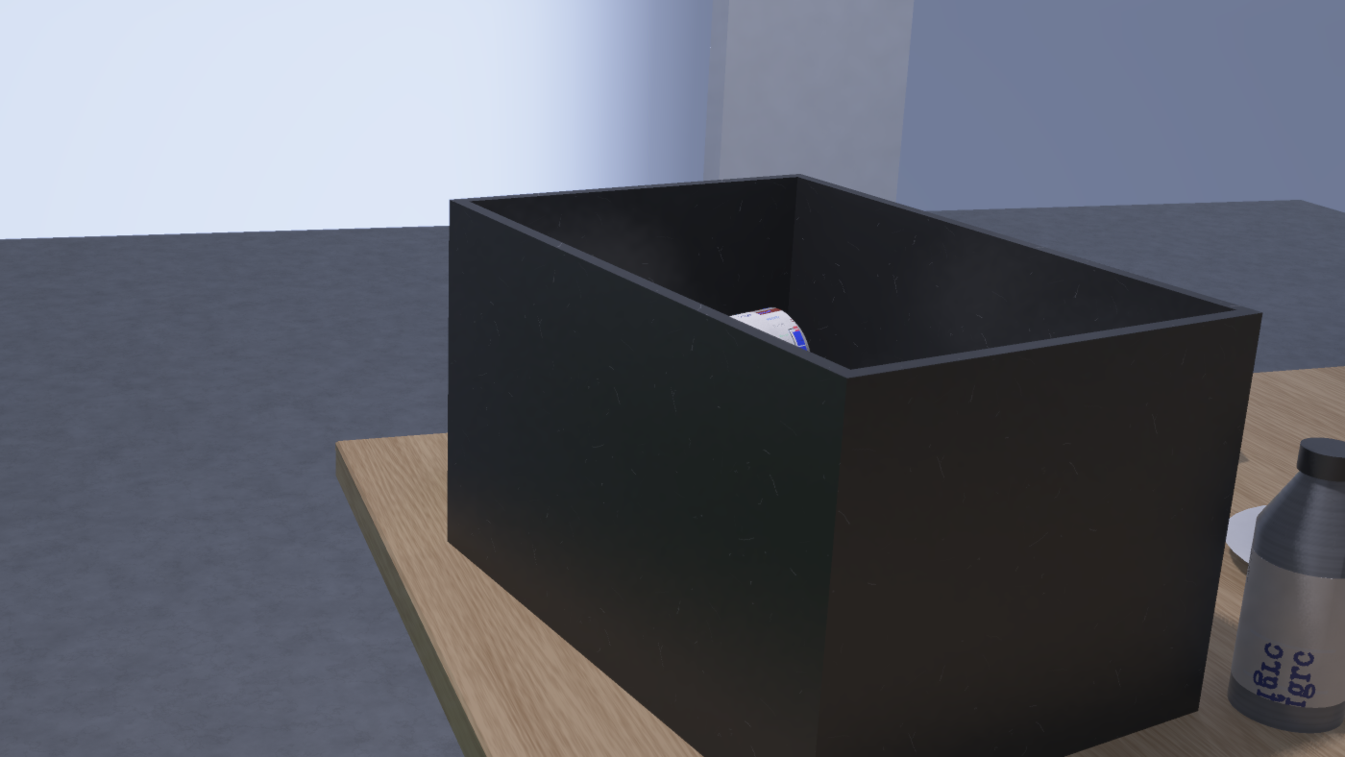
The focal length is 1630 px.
- Along the viewing direction, how far away is the bottle seen at (1296, 601)?
- I'd say 0.834 meters.
- Which object has the greater depth, pixel (485, 387) or pixel (73, 406)?
- Pixel (73, 406), it's more distant.
- From the camera's point of view, is pixel (441, 344) more than 8.6 meters away? Reply YES or NO.
- NO
- Estimate the camera's range to pixel (7, 329).
- Looks like 4.246 meters.
- i need the depth for pixel (1248, 611)
- That's 0.860 meters.
- How far is pixel (1314, 535) to the bottle seen at (1296, 601)?
- About 0.036 meters.
- What is the distance between the camera and pixel (1314, 535)?
- Depth: 0.825 meters.
